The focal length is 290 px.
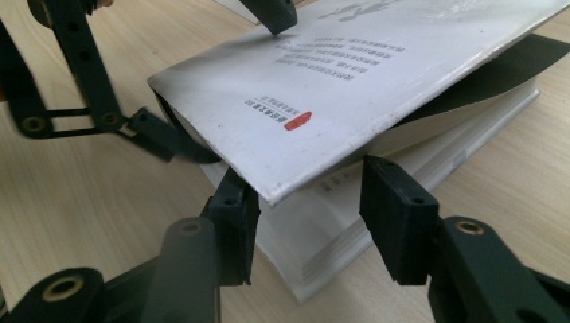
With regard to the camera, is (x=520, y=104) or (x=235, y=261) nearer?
(x=235, y=261)

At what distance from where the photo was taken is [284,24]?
16.2 cm

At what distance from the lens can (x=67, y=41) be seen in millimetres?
113

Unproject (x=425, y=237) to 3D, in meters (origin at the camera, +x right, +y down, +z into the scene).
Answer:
(0.034, 0.019, 0.071)

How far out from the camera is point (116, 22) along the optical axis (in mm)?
282

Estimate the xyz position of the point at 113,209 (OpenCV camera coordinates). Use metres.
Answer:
(-0.098, 0.028, 0.167)

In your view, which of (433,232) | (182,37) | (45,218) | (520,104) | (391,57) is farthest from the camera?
(182,37)

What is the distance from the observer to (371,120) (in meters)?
0.072

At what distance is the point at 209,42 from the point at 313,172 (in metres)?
0.229

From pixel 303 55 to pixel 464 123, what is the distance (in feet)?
0.369

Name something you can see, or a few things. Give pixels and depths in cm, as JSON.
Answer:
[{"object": "lifted cover", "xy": [377, 74], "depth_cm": 8.7}, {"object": "page block", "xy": [316, 236], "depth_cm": 11.5}]

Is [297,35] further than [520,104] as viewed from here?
No

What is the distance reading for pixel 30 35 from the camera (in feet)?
0.901

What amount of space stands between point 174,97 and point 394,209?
101 mm

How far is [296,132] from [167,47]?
226 millimetres

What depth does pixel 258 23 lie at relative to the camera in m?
0.266

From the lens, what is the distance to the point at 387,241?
7.9cm

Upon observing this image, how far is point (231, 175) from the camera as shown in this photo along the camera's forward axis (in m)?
0.083
